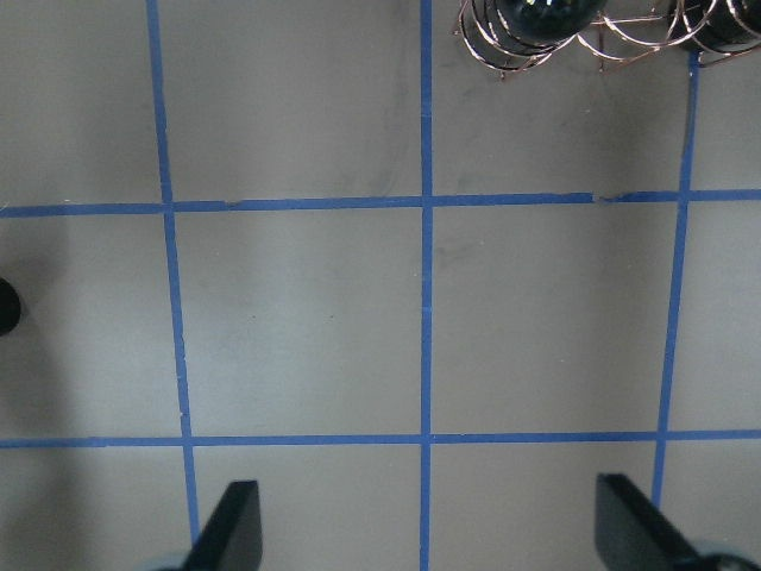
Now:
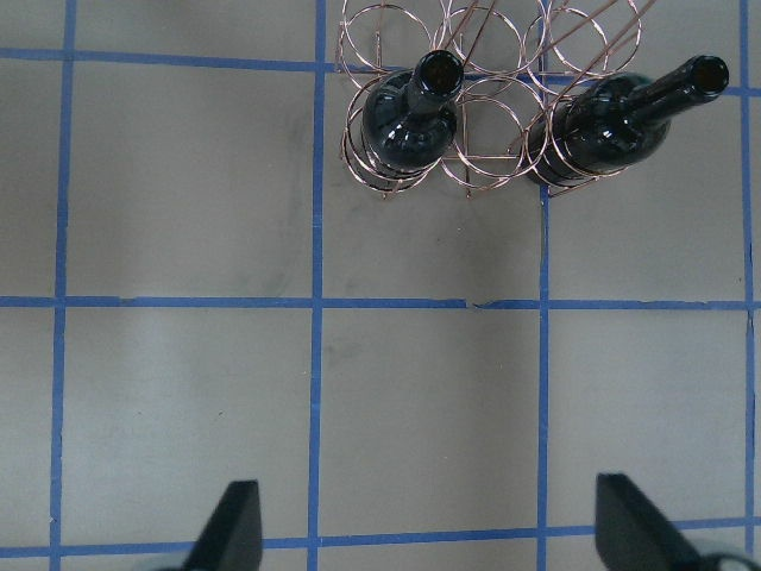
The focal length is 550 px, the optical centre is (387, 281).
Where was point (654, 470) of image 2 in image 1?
out of view
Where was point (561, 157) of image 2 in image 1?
[734, 14]
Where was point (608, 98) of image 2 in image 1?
out of view
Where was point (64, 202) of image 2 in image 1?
[159, 101]
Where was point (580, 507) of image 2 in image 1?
[705, 412]
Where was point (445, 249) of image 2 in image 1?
[570, 135]
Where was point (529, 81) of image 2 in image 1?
out of view
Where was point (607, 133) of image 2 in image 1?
out of view
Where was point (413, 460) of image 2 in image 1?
[528, 363]
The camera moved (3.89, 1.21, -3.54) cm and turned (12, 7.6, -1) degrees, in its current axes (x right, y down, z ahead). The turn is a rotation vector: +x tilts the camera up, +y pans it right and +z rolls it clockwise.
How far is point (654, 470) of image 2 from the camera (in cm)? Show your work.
Same point in image 1: out of view, so can't triangulate
Depth by eye ≈ 58.7 cm
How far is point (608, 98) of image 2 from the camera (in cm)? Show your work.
Same point in image 1: out of view, so can't triangulate
Depth by eye ≈ 41.0 cm
